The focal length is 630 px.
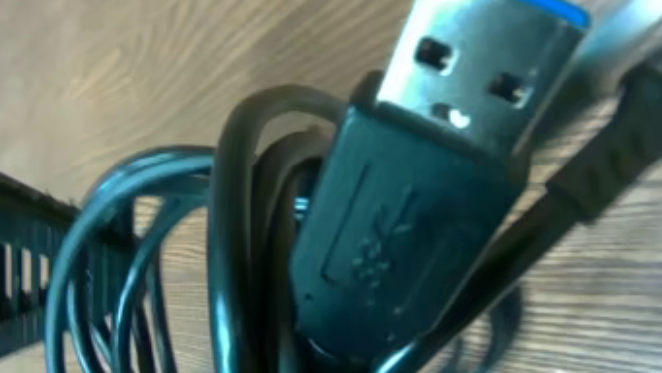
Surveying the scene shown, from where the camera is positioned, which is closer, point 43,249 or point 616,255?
point 43,249

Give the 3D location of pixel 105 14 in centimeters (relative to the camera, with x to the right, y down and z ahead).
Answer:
(-19.5, -14.9, 54.2)

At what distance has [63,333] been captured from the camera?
164 millimetres

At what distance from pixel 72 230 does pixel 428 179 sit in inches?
4.43

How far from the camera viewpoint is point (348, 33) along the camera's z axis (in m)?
0.326

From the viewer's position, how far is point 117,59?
531mm

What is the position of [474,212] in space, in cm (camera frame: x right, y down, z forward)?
(1.9, 0.3, 8.3)

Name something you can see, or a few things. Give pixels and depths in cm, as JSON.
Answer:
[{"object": "blue-tongued USB plug", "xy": [445, 129], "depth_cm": 8.2}]

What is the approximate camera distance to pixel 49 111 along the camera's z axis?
673 millimetres

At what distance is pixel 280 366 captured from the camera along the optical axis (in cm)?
8.5

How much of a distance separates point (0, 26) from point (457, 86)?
84.1 cm

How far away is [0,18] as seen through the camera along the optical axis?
0.775 meters

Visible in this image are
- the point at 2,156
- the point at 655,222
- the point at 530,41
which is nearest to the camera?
the point at 530,41

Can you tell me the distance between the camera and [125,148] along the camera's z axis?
0.538 meters

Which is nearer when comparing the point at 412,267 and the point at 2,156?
the point at 412,267

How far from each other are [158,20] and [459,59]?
43.3 centimetres

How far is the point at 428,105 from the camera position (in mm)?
82

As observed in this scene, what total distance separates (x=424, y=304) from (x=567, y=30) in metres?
0.042
